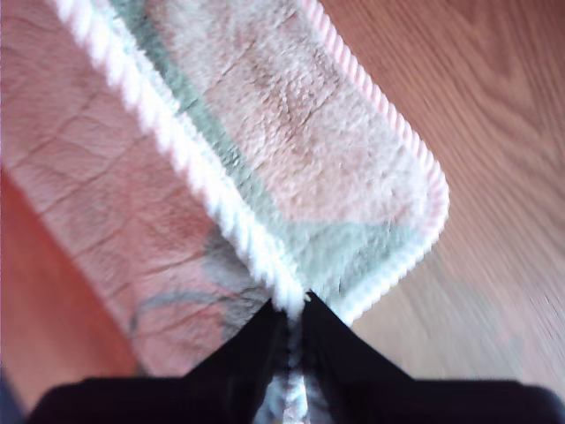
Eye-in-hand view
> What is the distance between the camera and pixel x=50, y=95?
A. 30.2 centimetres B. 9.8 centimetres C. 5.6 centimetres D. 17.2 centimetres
D. 17.2 centimetres
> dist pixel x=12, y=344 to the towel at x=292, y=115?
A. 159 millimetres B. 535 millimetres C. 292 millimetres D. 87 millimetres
A. 159 millimetres
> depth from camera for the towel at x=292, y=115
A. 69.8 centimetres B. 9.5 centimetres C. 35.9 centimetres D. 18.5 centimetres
D. 18.5 centimetres
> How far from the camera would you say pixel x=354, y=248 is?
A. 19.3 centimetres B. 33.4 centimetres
A. 19.3 centimetres
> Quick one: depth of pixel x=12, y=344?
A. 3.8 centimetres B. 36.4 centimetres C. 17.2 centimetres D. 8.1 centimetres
C. 17.2 centimetres
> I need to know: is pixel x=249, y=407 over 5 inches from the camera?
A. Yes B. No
B. No
